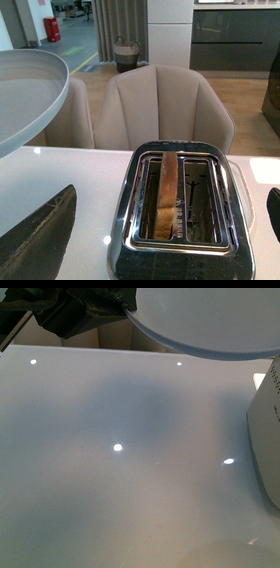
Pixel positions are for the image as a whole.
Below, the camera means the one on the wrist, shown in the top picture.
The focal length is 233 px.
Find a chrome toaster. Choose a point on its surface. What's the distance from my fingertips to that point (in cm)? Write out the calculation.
Where the fingertips would meet: pixel (170, 194), depth ≈ 10.0 cm
Chrome toaster: pixel (181, 256), depth ≈ 22.8 cm
Forward = object depth - fingertip depth = 22.8 - 10.0 = 12.8 cm
Right of the fingertips ≈ 2.1 cm
Down from the fingertips ≈ 9.0 cm
Total distance = √(forward² + right² + down²) = √(12.8² + 2.1² + 9.0²) = 15.8 cm
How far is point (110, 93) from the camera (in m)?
0.816
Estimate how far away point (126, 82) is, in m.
0.829
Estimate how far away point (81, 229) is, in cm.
48.6
